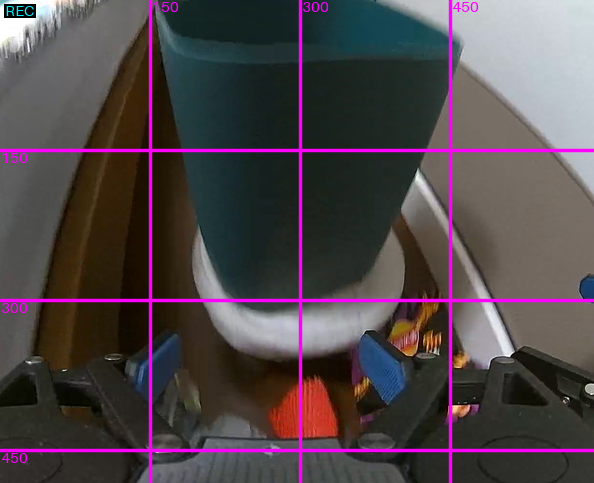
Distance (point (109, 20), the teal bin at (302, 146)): 455mm
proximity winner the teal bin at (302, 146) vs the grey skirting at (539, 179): The teal bin
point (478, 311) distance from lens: 510mm
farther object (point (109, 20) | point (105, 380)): Point (109, 20)
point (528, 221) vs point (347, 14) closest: Point (347, 14)
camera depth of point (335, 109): 198mm
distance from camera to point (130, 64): 566mm
